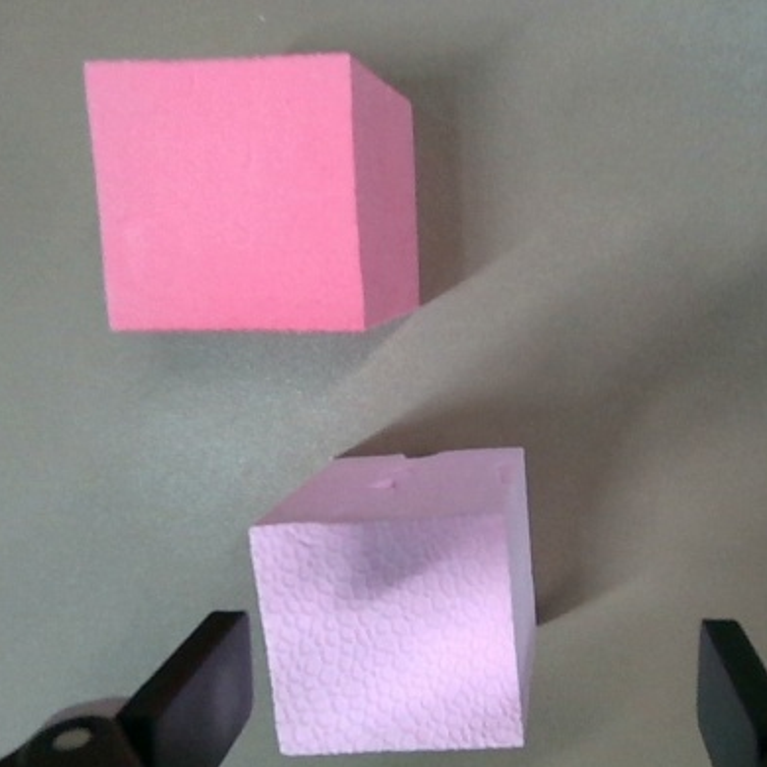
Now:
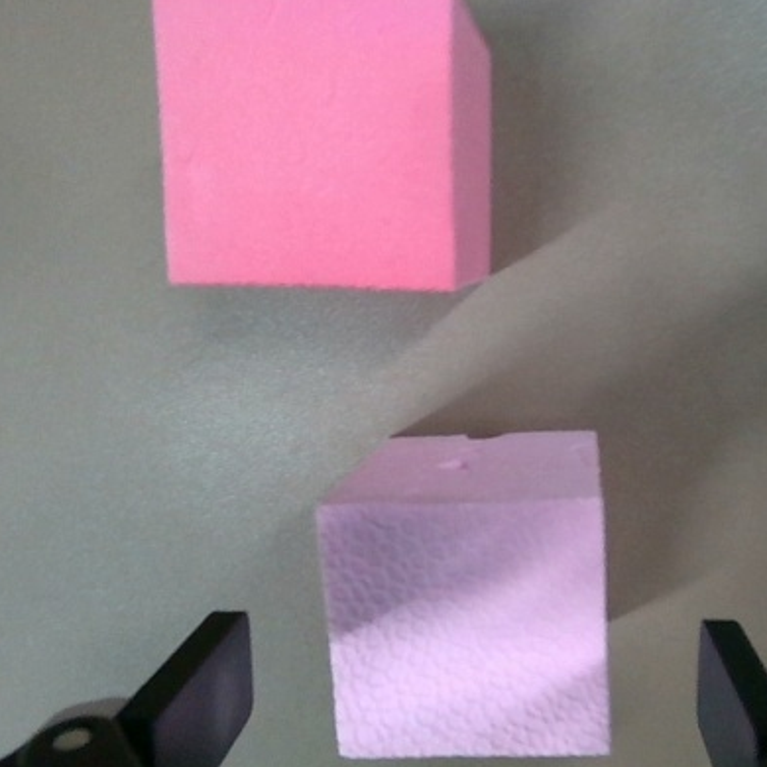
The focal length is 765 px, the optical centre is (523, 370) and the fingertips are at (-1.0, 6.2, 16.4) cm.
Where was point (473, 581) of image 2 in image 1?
[391, 592]
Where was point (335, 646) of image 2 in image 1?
[272, 653]
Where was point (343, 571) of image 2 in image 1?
[275, 585]
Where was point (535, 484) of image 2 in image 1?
[451, 502]
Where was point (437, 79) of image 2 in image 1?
[341, 143]
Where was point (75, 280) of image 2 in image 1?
[38, 319]
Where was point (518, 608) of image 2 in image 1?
[434, 616]
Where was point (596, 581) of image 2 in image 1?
[503, 589]
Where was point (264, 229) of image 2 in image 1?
[193, 280]
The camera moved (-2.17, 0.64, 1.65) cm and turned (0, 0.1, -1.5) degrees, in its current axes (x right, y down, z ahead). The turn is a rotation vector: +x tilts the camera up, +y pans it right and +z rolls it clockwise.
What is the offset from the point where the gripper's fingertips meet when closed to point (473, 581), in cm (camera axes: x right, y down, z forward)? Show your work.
Same point in image 1: (391, 592)
Lens distortion: small
With the camera's turn undone = (391, 592) rotated by (0, -0.1, 1.5) degrees = (384, 589)
Disparity in x = 384 − 473 = -89 px
Pixels from centre = 384 − 523 = -139 px
Depth = (focal length × move right − pixels from centre × move ahead) ÷ disparity = (765 × (-2.17) − (-139) × 1.65) ÷ (-89) = (-1660.05 − (-229.35)) ÷ (-89) = -1430.7 ÷ (-89) = 16.1 cm
Right of the camera = (x − centre x) × depth ÷ focal length = (473 − 523) × 16.1 ÷ 765 = -1.1 cm
Down from the camera = (y − centre y) × depth ÷ focal length = (581 − 370) × 16.1 ÷ 765 = 4.4 cm
Offset = (right, down, depth) − fingertips = (-1.1, 4.4, 16.1) − (-1.0, 6.2, 16.4) = (-0.1, -1.8, -0.3) cm
Between the fingers? maybe
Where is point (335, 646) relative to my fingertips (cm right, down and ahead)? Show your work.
Same point in image 1: (272, 653)
Lens distortion: small
With the camera's turn undone = (272, 653) rotated by (0, -0.1, 1.5) degrees = (263, 646)
Disparity in x = 263 − 335 = -72 px
Pixels from centre = 263 − 523 = -260 px
Depth = (focal length × move right − pixels from centre × move ahead) ÷ disparity = (765 × (-2.17) − (-260) × 1.65) ÷ (-72) = (-1660.05 − (-429)) ÷ (-72) = -1231.05 ÷ (-72) = 17.1 cm
Right of the camera = (x − centre x) × depth ÷ focal length = (335 − 523) × 17.1 ÷ 765 = -4.2 cm
Down from the camera = (y − centre y) × depth ÷ focal length = (646 − 370) × 17.1 ÷ 765 = 6.2 cm
Offset = (right, down, depth) − fingertips = (-4.2, 6.2, 17.1) − (-1.0, 6.2, 16.4) = (-3.2, 0.0, 0.7) cm
Between the fingers? maybe
